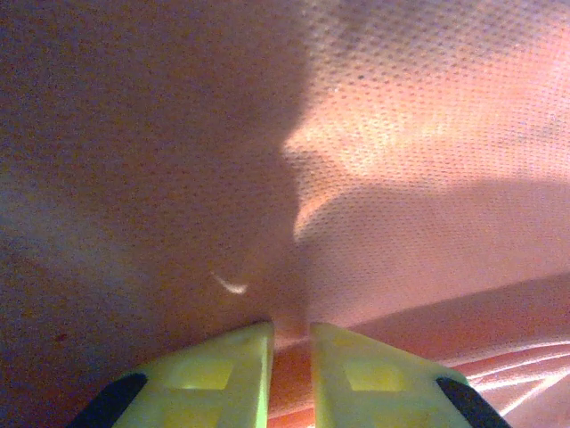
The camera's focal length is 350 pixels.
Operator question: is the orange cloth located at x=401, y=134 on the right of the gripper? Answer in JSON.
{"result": true}
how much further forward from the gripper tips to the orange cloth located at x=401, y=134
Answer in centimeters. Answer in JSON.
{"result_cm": 1}
